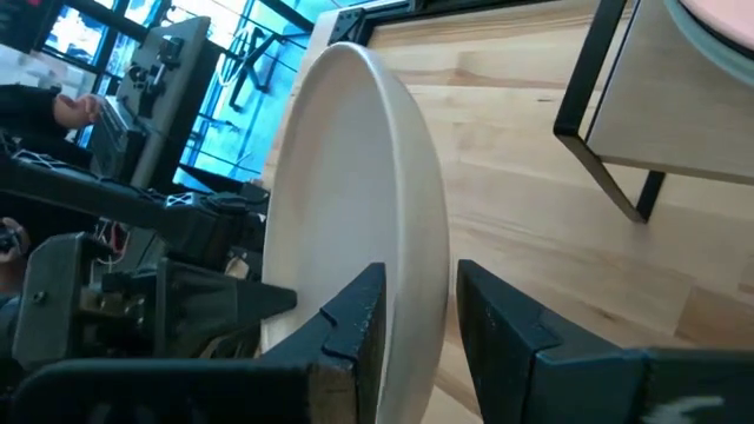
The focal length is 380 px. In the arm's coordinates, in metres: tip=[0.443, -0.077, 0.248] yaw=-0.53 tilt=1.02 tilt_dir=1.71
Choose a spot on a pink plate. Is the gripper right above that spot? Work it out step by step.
Pink plate: pixel (723, 18)
Spot straight below the gripper: (421, 278)
Offset right in the picture ≈ 0.082 m
Offset up in the picture ≈ 0.083 m
Picture right, in the arm's axes = (cos(yaw), sin(yaw)) = (cos(-0.53), sin(-0.53)) = (0.863, -0.506)
Picture up, in the arm's axes = (-sin(yaw), cos(yaw)) = (0.506, 0.863)
Move = offset right * picture right + offset up * picture up = 0.082 * (0.863, -0.506) + 0.083 * (0.506, 0.863) = (0.113, 0.030) m
Goal = tip + move = (0.443, -0.077) + (0.113, 0.030) = (0.556, -0.047) m
Length of the move = sqrt(0.113^2 + 0.030^2) = 0.117 m
Lined up (within 0.02 m)? 0.117 >= 0.02, so no
